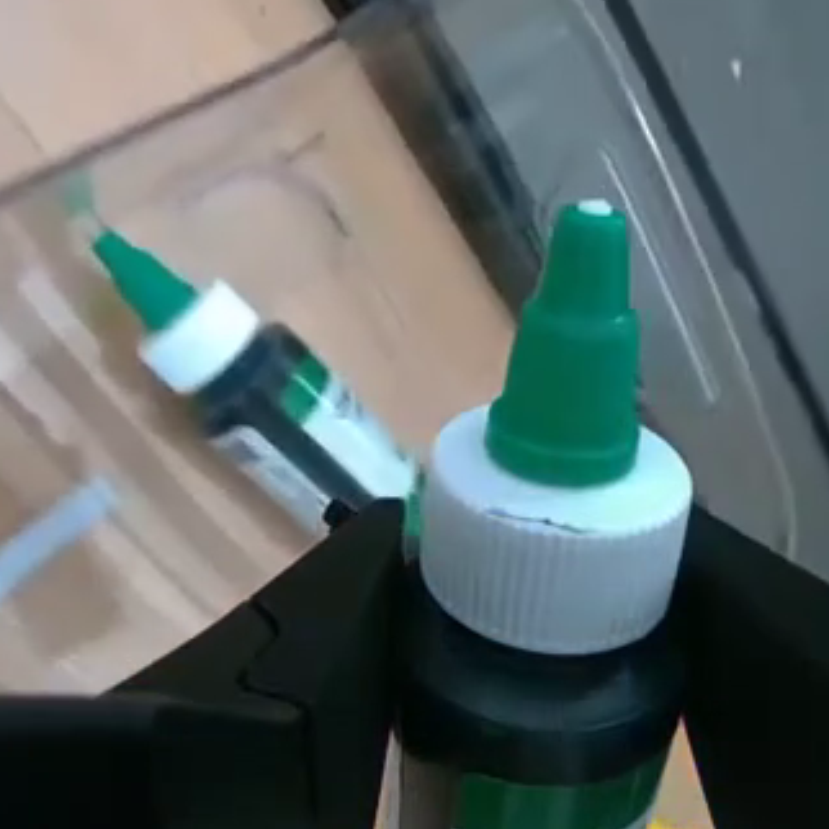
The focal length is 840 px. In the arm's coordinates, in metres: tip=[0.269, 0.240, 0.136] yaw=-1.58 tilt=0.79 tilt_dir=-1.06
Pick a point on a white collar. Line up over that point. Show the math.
White collar: pixel (557, 549)
Spot straight below the gripper: (126, 468)
Offset right in the picture ≈ -0.022 m, after correcting for the viewing angle (in raw pixels, the point is right of the landing spot)
Offset up in the picture ≈ 0.005 m, after correcting for the viewing angle (in raw pixels, the point is below the landing spot)
Picture right, in the arm's axes = (cos(yaw), sin(yaw)) = (cos(-1.58), sin(-1.58)) = (-0.009, -1.000)
Picture up, in the arm's axes = (-sin(yaw), cos(yaw)) = (1.000, -0.009)
Move = offset right · picture right + offset up · picture up = -0.022 · (-0.009, -1.000) + 0.005 · (1.000, -0.009) = (0.005, 0.022) m
Target = tip + move = (0.269, 0.240) + (0.005, 0.022) = (0.274, 0.262) m
Length of the move = √(0.005² + 0.022²) = 0.023 m
Lined up already (within 0.02 m)? 0.023 ≥ 0.02, so no
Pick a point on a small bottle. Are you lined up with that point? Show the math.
Small bottle: pixel (557, 498)
Spot straight below the gripper: (126, 468)
Offset right in the picture ≈ -0.020 m, after correcting for the viewing angle (in raw pixels, the point is right of the landing spot)
Offset up in the picture ≈ 0.009 m, after correcting for the viewing angle (in raw pixels, the point is below the landing spot)
Picture right, in the arm's axes = (cos(yaw), sin(yaw)) = (cos(-1.58), sin(-1.58)) = (-0.009, -1.000)
Picture up, in the arm's axes = (-sin(yaw), cos(yaw)) = (1.000, -0.009)
Move = offset right · picture right + offset up · picture up = -0.020 · (-0.009, -1.000) + 0.009 · (1.000, -0.009) = (0.009, 0.020) m
Target = tip + move = (0.269, 0.240) + (0.009, 0.020) = (0.278, 0.260) m
Length of the move = √(0.009² + 0.020²) = 0.022 m
Lined up (within 0.02 m)? 0.022 ≥ 0.02, so no
